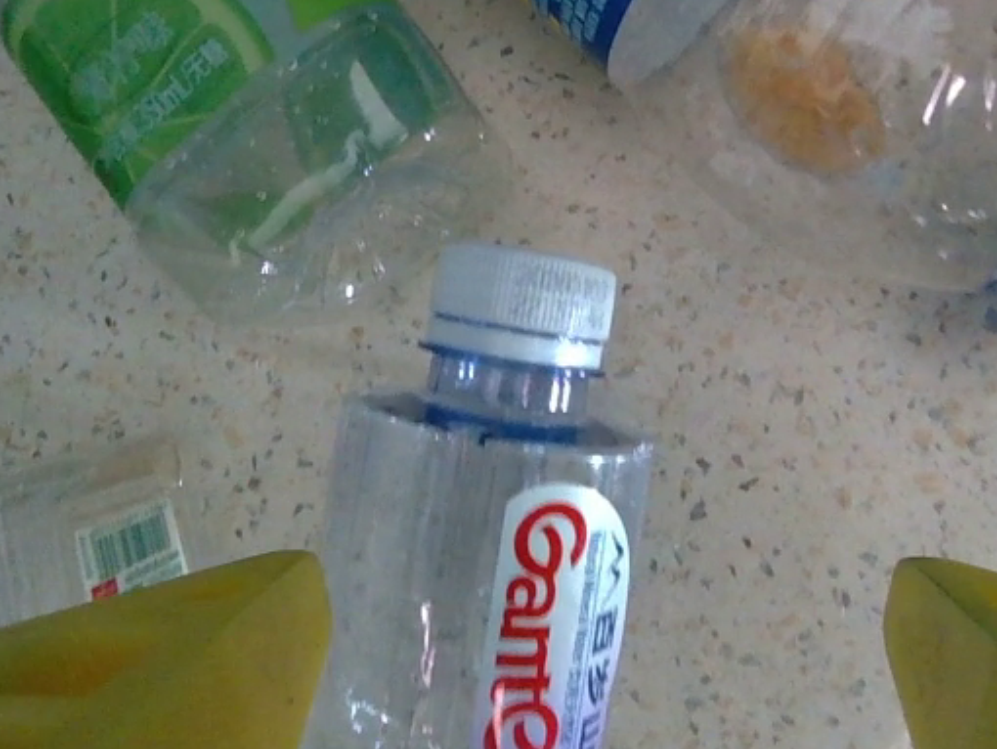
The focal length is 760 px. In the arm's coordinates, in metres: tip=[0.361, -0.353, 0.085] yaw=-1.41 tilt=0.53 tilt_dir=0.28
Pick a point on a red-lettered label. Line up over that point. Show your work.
Red-lettered label: at (548, 609)
Spot straight below the gripper: (615, 548)
Error right in the picture ≈ -0.010 m
Error up in the picture ≈ -0.007 m
Picture right, in the arm's axes = (cos(yaw), sin(yaw)) = (cos(-1.41), sin(-1.41)) = (0.160, -0.987)
Picture up, in the arm's axes = (-sin(yaw), cos(yaw)) = (0.987, 0.160)
Move = error right * picture right + error up * picture up = -0.010 * (0.160, -0.987) + (-0.007) * (0.987, 0.160) = (-0.009, 0.009) m
Goal = tip + move = (0.361, -0.353) + (-0.009, 0.009) = (0.352, -0.344) m
Distance to move = sqrt((-0.009)^2 + 0.009^2) = 0.013 m
Lined up before moving (within 0.02 m)? 0.013 < 0.02, so yes
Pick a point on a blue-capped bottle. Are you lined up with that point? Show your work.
Blue-capped bottle: at (888, 100)
Spot straight below the gripper: (615, 548)
Error right in the picture ≈ 0.040 m
Error up in the picture ≈ 0.066 m
Picture right, in the arm's axes = (cos(yaw), sin(yaw)) = (cos(-1.41), sin(-1.41)) = (0.160, -0.987)
Picture up, in the arm's axes = (-sin(yaw), cos(yaw)) = (0.987, 0.160)
Move = error right * picture right + error up * picture up = 0.040 * (0.160, -0.987) + 0.066 * (0.987, 0.160) = (0.072, -0.029) m
Goal = tip + move = (0.361, -0.353) + (0.072, -0.029) = (0.433, -0.382) m
Distance to move = sqrt(0.072^2 + (-0.029)^2) = 0.078 m
Lined up (within 0.02 m)? 0.078 >= 0.02, so no
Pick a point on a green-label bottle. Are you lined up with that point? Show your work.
Green-label bottle: at (184, 22)
Spot straight below the gripper: (615, 548)
Error right in the picture ≈ -0.064 m
Error up in the picture ≈ 0.078 m
Picture right, in the arm's axes = (cos(yaw), sin(yaw)) = (cos(-1.41), sin(-1.41)) = (0.160, -0.987)
Picture up, in the arm's axes = (-sin(yaw), cos(yaw)) = (0.987, 0.160)
Move = error right * picture right + error up * picture up = -0.064 * (0.160, -0.987) + 0.078 * (0.987, 0.160) = (0.067, 0.076) m
Goal = tip + move = (0.361, -0.353) + (0.067, 0.076) = (0.428, -0.277) m
Distance to move = sqrt(0.067^2 + 0.076^2) = 0.101 m
Lined up (within 0.02 m)? 0.101 >= 0.02, so no
